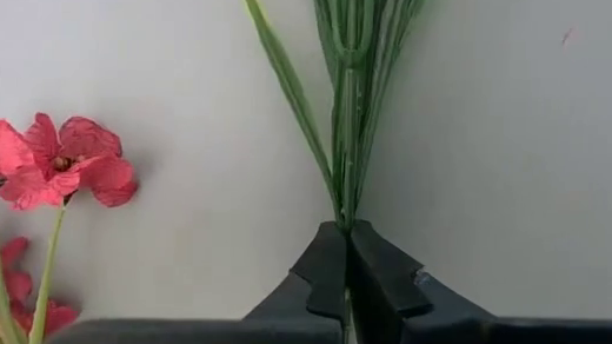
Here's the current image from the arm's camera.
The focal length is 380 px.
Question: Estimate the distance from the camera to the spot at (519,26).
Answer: Roughly 10.1 centimetres

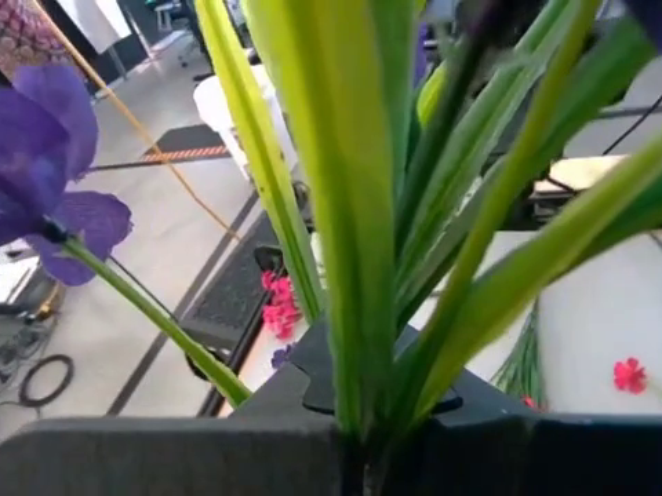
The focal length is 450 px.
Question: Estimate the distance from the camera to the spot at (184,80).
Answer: Roughly 495.3 centimetres

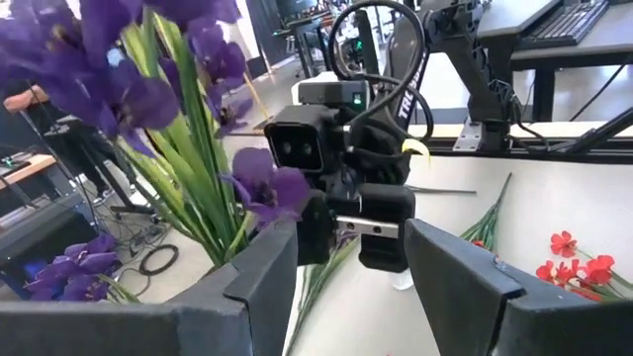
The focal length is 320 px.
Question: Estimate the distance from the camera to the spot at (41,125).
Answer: Roughly 239.2 centimetres

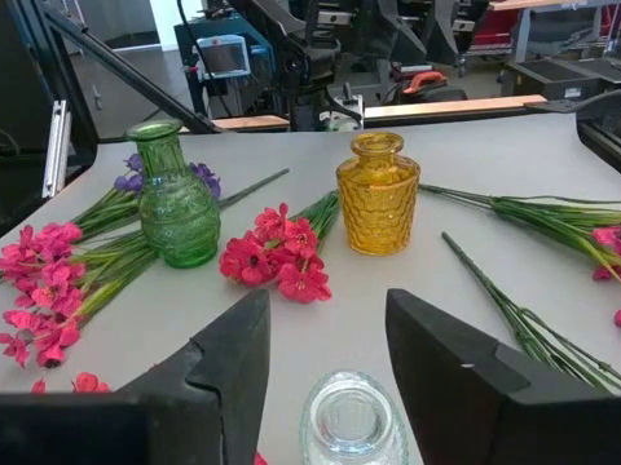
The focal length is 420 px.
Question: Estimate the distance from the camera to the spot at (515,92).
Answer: Roughly 212.4 centimetres

